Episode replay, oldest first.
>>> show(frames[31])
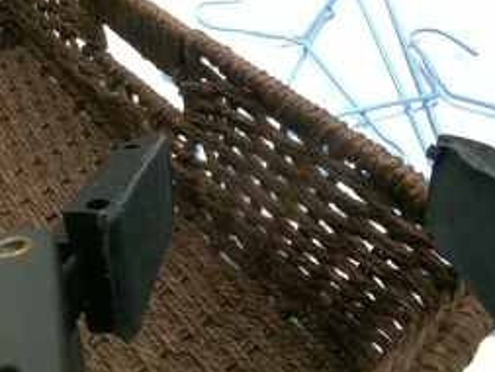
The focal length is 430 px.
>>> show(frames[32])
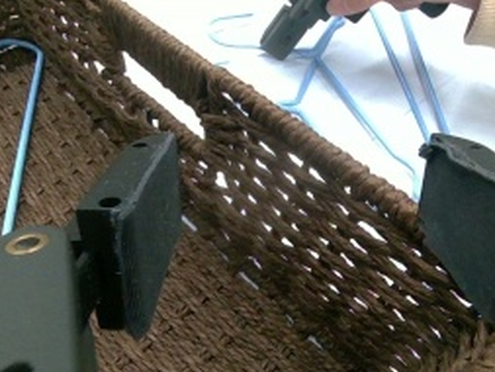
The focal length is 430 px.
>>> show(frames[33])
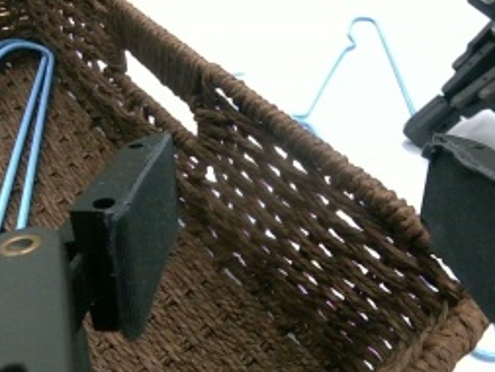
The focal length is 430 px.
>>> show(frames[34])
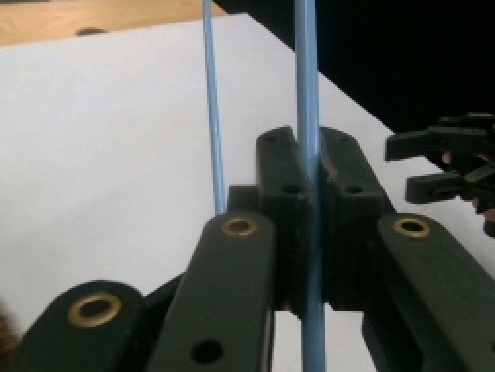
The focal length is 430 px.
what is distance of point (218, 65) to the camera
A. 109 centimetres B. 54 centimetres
B. 54 centimetres

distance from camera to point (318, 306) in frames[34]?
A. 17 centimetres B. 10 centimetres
B. 10 centimetres

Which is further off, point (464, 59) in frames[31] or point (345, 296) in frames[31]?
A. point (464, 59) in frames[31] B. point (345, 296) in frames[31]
A. point (464, 59) in frames[31]

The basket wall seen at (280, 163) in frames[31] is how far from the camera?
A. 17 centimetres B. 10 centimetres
A. 17 centimetres

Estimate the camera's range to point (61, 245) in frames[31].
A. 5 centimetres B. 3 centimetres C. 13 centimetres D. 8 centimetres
D. 8 centimetres

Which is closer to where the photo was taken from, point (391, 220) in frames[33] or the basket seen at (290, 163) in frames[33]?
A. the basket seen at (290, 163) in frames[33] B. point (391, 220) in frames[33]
B. point (391, 220) in frames[33]

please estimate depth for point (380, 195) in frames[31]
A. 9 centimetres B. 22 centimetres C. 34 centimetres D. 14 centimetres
D. 14 centimetres

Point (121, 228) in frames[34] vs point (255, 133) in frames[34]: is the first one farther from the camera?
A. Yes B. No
B. No

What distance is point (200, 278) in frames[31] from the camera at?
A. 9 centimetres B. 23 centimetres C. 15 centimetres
B. 23 centimetres

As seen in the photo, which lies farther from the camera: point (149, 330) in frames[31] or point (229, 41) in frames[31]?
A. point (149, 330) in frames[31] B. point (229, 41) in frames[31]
B. point (229, 41) in frames[31]

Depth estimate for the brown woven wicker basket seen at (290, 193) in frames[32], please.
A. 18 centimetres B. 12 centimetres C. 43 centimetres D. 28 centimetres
A. 18 centimetres

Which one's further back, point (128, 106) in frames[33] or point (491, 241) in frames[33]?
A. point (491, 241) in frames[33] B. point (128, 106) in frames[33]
B. point (128, 106) in frames[33]

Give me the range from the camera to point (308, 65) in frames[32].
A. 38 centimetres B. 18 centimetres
A. 38 centimetres

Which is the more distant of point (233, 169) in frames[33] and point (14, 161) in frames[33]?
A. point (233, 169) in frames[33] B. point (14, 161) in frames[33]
B. point (14, 161) in frames[33]

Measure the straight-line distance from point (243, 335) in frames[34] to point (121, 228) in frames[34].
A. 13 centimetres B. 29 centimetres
B. 29 centimetres

